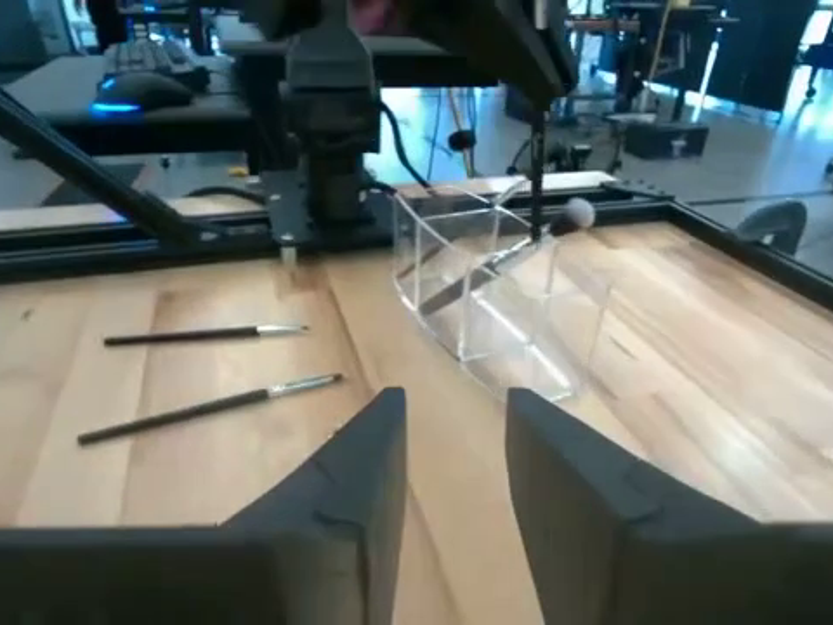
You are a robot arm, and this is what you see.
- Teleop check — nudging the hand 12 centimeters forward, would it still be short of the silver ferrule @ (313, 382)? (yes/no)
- Yes.
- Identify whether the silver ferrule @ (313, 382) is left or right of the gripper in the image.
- Left.
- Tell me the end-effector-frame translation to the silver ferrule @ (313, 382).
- 6.9 centimeters to the left, 10.7 centimeters down and 21.8 centimeters forward.
